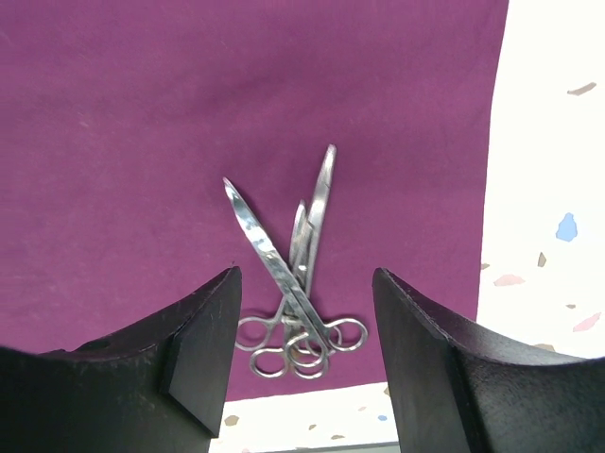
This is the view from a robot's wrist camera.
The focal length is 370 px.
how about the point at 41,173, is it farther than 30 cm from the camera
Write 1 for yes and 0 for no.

0

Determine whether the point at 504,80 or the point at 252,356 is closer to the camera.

point at 504,80

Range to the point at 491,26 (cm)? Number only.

16.1

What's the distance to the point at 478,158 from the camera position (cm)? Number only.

19.0

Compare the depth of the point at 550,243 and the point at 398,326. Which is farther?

point at 550,243

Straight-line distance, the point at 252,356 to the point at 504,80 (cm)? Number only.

21.8

